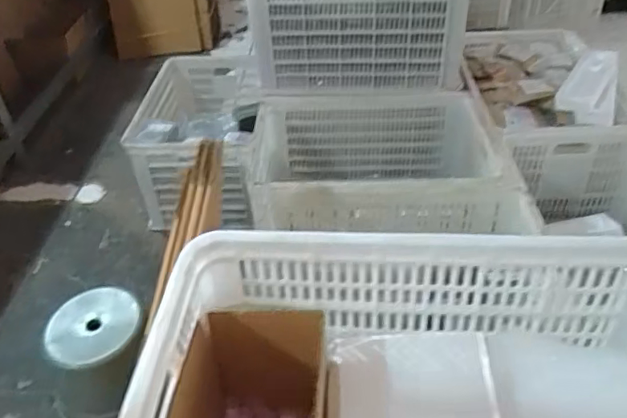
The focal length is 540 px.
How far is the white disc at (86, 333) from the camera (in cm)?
125.8
